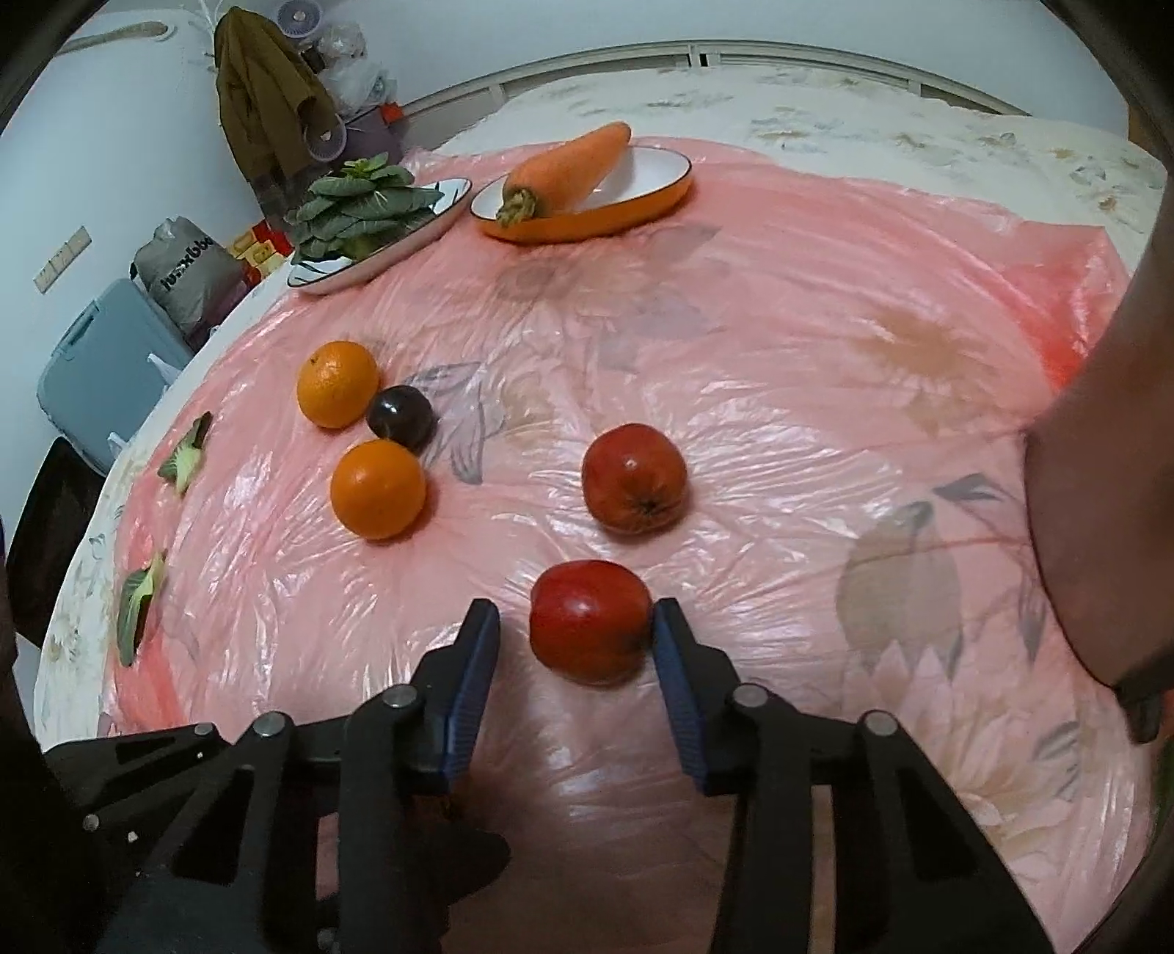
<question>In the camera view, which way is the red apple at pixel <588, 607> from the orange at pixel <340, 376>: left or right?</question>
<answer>right</answer>
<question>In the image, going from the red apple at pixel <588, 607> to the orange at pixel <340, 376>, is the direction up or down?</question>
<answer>up</answer>
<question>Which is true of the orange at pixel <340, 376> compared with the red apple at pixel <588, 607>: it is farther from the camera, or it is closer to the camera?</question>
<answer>farther</answer>
